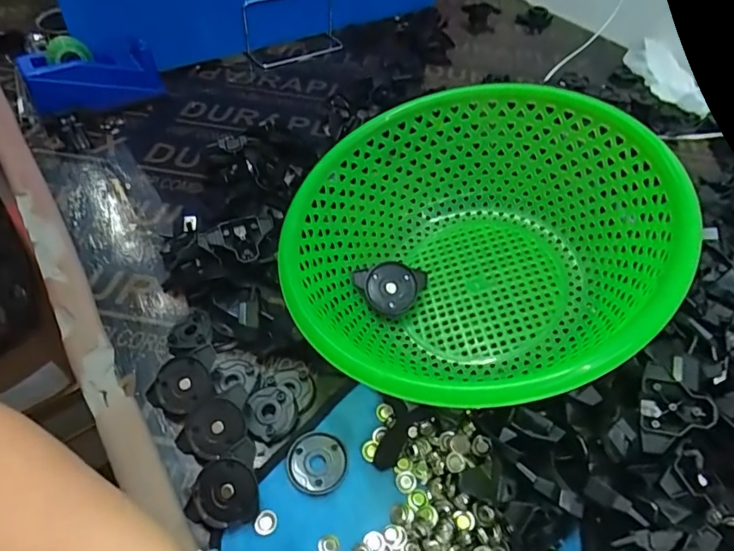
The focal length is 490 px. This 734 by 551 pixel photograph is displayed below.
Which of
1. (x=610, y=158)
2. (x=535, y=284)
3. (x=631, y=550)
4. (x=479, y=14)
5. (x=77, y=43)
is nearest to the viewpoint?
(x=631, y=550)

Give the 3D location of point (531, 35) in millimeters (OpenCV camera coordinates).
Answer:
(270, -394, 811)

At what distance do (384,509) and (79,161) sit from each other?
0.493 metres

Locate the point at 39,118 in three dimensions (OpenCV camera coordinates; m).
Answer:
(-0.392, -0.188, 0.592)

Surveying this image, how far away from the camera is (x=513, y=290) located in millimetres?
386

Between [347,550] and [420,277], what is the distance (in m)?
0.204

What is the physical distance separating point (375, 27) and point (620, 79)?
0.372 m

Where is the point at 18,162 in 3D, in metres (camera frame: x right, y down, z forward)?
(-0.405, -0.131, 0.575)

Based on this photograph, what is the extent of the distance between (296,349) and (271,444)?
0.254 ft

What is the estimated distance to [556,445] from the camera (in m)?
0.334

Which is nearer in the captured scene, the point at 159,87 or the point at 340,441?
the point at 340,441

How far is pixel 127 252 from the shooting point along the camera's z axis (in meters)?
0.486

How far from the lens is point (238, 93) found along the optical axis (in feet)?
2.174

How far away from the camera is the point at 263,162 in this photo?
506 mm

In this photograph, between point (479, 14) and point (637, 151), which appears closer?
point (637, 151)

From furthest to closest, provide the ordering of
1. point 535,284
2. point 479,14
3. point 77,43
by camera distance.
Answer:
point 479,14
point 77,43
point 535,284

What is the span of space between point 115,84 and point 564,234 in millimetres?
533

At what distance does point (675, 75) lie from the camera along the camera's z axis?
2.258 ft

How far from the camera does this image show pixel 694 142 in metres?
0.627

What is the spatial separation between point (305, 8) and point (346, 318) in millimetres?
521

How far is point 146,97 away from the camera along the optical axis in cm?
62.1

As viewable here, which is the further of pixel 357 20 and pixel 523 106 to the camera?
pixel 357 20

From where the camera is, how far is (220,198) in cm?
50.2
